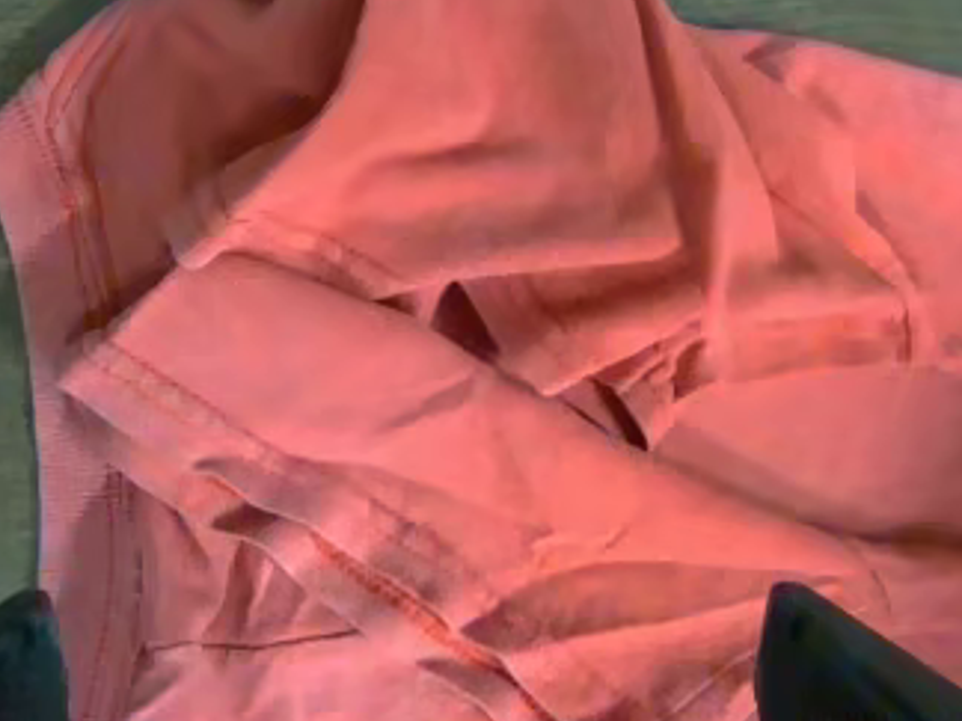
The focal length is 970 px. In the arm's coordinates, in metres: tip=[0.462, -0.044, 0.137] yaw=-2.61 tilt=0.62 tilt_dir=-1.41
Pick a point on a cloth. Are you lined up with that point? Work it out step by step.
Cloth: at (583, 313)
Going straight down, the gripper lands at: (271, 506)
Gap right in the picture ~ 0.074 m
Gap up in the picture ~ 0.046 m
Picture right, in the arm's axes = (cos(yaw), sin(yaw)) = (cos(-2.61), sin(-2.61)) = (-0.862, -0.507)
Picture up, in the arm's axes = (-sin(yaw), cos(yaw)) = (0.507, -0.862)
Move = gap right * picture right + gap up * picture up = 0.074 * (-0.862, -0.507) + 0.046 * (0.507, -0.862) = (-0.040, -0.077) m
Goal = tip + move = (0.462, -0.044) + (-0.040, -0.077) = (0.422, -0.121) m
Distance to move = sqrt((-0.040)**2 + (-0.077)**2) = 0.087 m
Lined up (within 0.02 m)? 0.087 >= 0.02, so no
